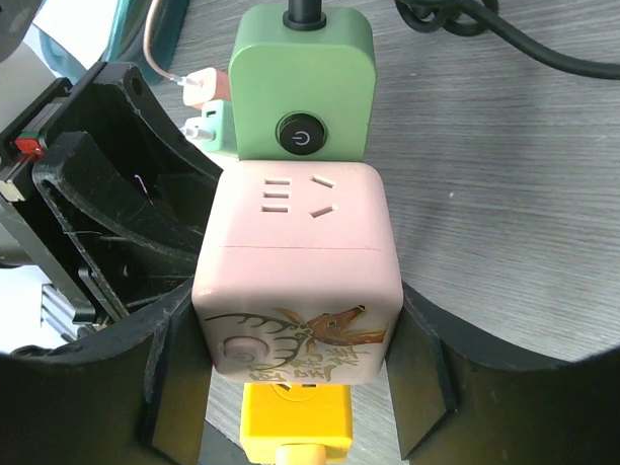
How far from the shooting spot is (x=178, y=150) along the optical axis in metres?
0.186

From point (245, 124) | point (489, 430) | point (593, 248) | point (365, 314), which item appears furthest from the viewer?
point (593, 248)

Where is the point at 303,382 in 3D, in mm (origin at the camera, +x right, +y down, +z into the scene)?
(-2, 48, 127)

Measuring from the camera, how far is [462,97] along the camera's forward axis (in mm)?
259

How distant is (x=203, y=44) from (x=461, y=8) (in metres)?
0.300

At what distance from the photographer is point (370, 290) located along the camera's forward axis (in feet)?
0.332

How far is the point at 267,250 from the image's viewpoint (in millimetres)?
106

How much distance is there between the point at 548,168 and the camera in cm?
22.9

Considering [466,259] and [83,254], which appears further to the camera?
[466,259]

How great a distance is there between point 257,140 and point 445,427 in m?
0.101

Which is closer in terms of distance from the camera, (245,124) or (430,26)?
(245,124)

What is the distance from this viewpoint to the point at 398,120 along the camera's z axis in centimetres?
28.9

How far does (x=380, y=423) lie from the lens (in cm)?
30.6

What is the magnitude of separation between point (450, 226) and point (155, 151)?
0.189 metres

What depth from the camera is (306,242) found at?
0.108 meters

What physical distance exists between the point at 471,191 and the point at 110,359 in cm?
24.2

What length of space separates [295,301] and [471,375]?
0.046 metres

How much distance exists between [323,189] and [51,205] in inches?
3.60

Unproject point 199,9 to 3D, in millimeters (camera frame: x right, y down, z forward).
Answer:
(-125, -251, 441)

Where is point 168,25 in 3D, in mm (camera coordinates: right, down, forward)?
(-162, -237, 449)

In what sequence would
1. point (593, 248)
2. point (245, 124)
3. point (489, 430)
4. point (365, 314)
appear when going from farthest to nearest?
point (593, 248) → point (245, 124) → point (365, 314) → point (489, 430)

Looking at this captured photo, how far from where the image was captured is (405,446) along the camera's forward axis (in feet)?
0.368

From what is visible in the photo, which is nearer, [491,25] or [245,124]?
[245,124]
